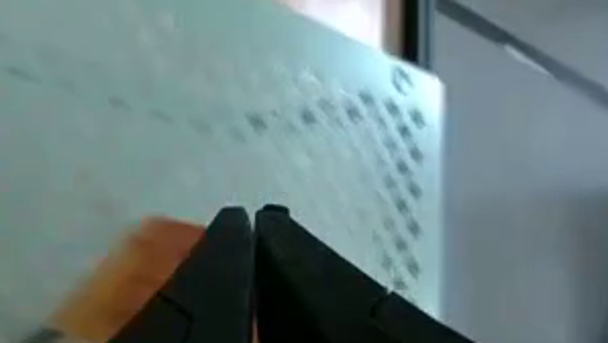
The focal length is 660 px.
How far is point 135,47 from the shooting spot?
0.20 metres

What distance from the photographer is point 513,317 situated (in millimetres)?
2031

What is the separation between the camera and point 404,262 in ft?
0.89

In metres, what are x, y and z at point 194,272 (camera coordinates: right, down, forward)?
(-0.013, 0.012, 0.080)

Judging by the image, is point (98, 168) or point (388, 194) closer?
point (98, 168)

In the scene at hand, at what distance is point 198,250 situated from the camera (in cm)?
8.8

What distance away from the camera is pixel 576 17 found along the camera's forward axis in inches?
99.09

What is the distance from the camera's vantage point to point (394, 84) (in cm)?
29.0

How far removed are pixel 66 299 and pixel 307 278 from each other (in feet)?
0.39

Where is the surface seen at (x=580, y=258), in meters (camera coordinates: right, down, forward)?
(0.882, 0.277, 2.327)

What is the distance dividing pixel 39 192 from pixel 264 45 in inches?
3.98

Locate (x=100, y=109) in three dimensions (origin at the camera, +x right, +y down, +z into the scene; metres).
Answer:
(-0.061, -0.019, 0.193)

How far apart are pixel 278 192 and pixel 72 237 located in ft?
0.25

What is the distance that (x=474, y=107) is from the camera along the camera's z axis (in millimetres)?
2025

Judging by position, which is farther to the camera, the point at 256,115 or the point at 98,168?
the point at 256,115

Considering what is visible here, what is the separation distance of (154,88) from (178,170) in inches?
1.07

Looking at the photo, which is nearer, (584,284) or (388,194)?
(388,194)

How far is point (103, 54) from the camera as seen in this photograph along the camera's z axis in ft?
0.64

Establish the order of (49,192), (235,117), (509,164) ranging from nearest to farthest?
(49,192) → (235,117) → (509,164)

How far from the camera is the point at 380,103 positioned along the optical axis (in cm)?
28.1

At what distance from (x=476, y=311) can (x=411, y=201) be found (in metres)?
1.72

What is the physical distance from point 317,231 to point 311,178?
19 mm

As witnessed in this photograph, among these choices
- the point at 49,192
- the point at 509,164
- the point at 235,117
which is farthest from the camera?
the point at 509,164
